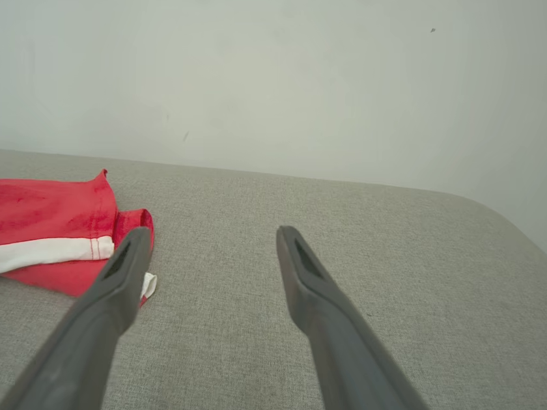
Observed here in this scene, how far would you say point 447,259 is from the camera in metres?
0.339

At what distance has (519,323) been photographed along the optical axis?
284mm

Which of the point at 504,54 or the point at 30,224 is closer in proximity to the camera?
the point at 30,224

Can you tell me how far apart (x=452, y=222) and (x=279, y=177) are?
21.5 cm

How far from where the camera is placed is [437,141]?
23.35 inches

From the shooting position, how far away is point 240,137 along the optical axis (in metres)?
0.568

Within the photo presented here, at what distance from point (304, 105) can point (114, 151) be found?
35.6cm

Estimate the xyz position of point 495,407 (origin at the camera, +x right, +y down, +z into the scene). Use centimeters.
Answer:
(13.7, 12.6, 21.6)

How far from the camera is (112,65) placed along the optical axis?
491 millimetres

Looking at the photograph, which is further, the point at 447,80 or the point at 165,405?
the point at 447,80

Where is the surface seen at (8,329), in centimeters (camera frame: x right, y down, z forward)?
(-17.8, 8.5, 18.8)

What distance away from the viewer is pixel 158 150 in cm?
57.0

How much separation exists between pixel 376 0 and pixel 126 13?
14.79 inches

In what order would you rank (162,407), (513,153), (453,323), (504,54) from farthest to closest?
(513,153), (504,54), (453,323), (162,407)

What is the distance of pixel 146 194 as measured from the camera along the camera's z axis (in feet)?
1.142

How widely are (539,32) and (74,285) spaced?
0.697m

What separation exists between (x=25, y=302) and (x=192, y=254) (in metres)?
0.131

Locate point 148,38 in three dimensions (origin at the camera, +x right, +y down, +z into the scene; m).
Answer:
(-0.198, -0.266, 0.478)

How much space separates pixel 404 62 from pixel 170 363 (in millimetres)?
533

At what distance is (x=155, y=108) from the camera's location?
20.96 inches

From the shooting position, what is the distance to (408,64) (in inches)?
20.78

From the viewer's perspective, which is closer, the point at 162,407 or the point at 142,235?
the point at 142,235

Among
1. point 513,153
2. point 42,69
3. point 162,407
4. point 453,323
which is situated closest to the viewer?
point 162,407
